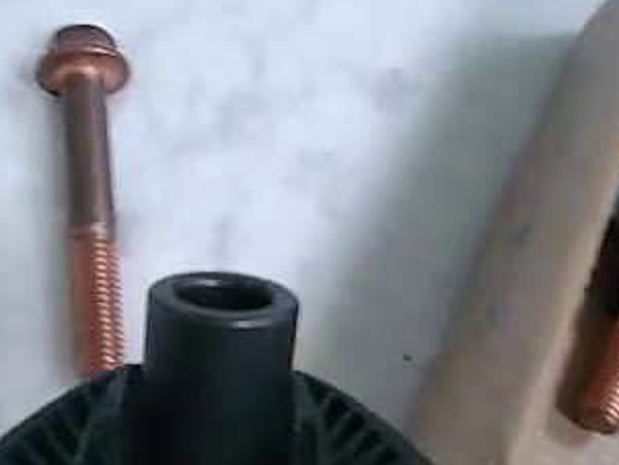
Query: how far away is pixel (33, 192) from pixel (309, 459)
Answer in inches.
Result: 4 in
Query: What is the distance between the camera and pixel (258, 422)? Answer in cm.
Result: 12 cm
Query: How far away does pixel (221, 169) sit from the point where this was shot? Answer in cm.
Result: 20 cm
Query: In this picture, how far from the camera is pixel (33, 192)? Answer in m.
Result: 0.19 m
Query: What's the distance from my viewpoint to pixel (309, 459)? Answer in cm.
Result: 12 cm
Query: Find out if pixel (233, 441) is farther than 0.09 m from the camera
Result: yes
